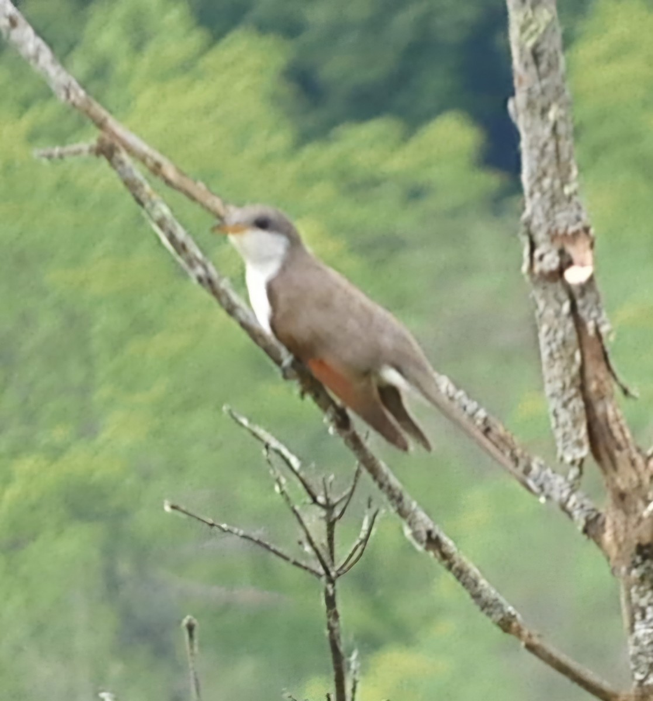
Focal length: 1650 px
| the perched bird @ (332, 325) depth value (feet) | 3 |
| sensor-to-surface at (18, 497) distance (feet) | 4 |
| the bare diagonal branch @ (244, 537) depth estimate (feet) | 4 |
| measured depth of the surface at (82, 191) (feet) | 4 |
| camera-to-surface at (388, 349) distance (feet) | 4 |
